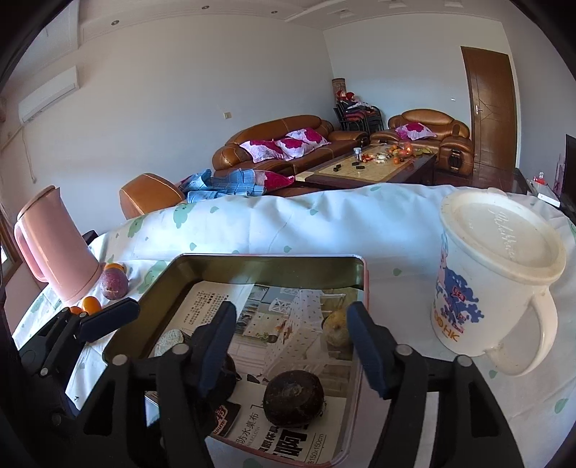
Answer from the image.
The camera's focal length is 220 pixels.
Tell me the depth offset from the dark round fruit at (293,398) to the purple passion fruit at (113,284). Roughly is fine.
14 cm.
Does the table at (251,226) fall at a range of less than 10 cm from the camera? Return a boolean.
False
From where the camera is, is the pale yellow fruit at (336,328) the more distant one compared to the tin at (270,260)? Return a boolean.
False
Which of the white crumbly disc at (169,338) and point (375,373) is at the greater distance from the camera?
The white crumbly disc at (169,338).
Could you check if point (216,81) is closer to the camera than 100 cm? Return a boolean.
False
